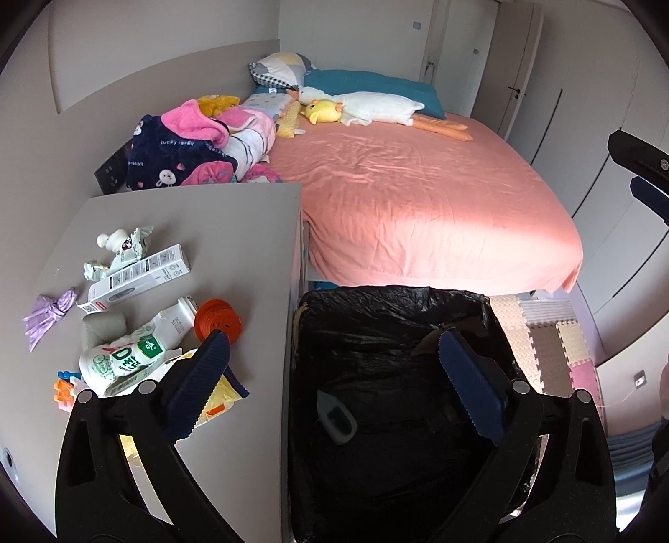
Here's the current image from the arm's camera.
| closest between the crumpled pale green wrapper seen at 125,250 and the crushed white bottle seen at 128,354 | crushed white bottle |
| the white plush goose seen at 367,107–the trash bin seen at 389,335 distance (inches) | 53 |
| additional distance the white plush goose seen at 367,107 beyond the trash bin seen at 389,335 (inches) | 33 |
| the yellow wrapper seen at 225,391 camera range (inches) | 7 |
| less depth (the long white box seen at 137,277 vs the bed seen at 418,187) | long white box |
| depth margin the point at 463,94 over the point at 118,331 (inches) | 115 |
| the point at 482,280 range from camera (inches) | 40 |
